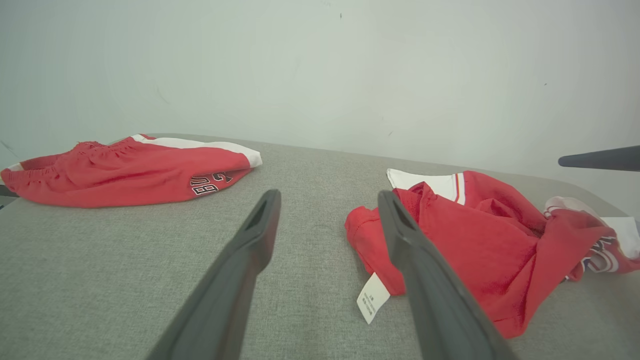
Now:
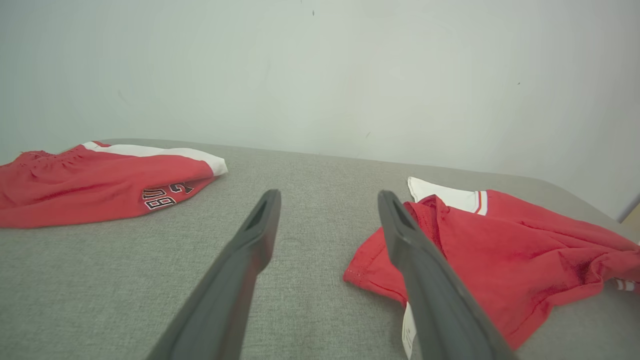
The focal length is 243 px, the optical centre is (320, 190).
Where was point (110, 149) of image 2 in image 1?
[156, 141]
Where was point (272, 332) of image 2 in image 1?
[308, 305]
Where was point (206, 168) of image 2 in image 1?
[244, 160]
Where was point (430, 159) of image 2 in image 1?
[453, 159]
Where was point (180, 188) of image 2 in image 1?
[221, 177]
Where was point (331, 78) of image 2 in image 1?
[357, 77]
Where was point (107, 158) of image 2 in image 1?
[154, 149]
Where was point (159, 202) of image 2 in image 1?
[204, 188]
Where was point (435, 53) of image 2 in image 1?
[461, 53]
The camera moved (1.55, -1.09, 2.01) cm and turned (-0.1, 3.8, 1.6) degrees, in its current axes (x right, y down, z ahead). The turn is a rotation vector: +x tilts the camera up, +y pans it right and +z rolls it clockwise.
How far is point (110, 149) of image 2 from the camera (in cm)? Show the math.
In image 1: (156, 141)
Lens distortion: too large to triangulate
Depth by eye ≈ 33.7 cm
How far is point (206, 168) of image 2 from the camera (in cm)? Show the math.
In image 1: (244, 160)
Lens distortion: small
Corrected for the turn = (244, 160) rotated by (0.1, -3.8, -1.6) degrees = (225, 161)
Disparity in x = 225 - 206 = 19 px
Pixels from centre = 225 - 320 = -95 px
Depth = (focal length * move right - pixels from centre * move ahead) / disparity = (243 * 1.55 - (-95) * 2.01) / 19 = (376.65 - (-190.95)) / 19 = 567.6 / 19 = 29.9 cm
